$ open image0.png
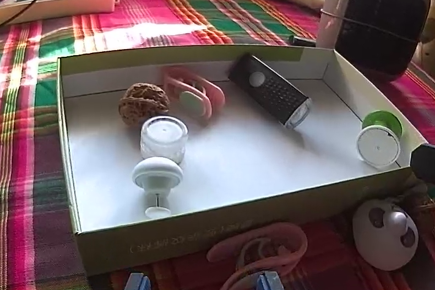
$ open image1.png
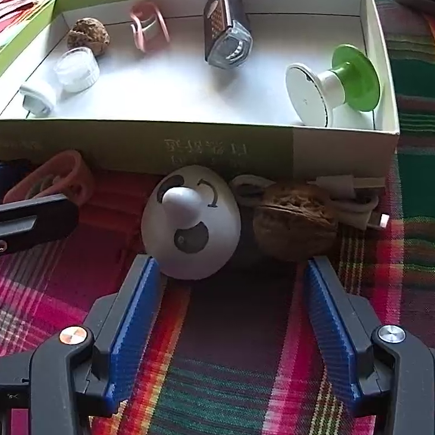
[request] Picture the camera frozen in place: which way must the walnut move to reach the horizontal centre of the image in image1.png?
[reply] Left.
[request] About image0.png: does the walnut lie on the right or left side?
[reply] Left.
